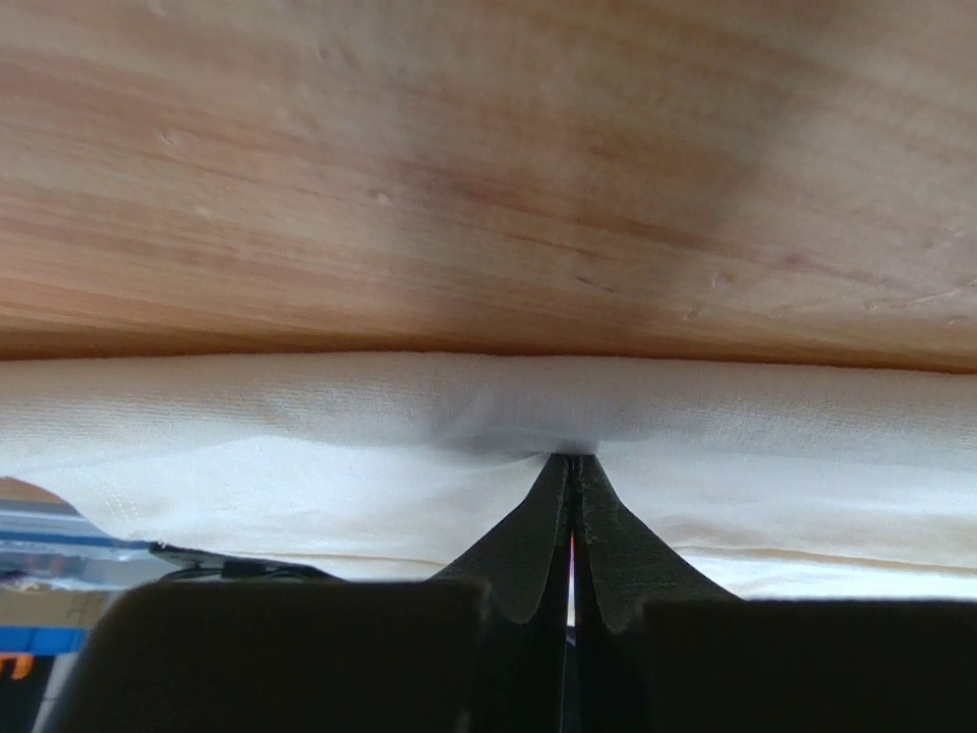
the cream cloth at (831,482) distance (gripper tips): 6 cm
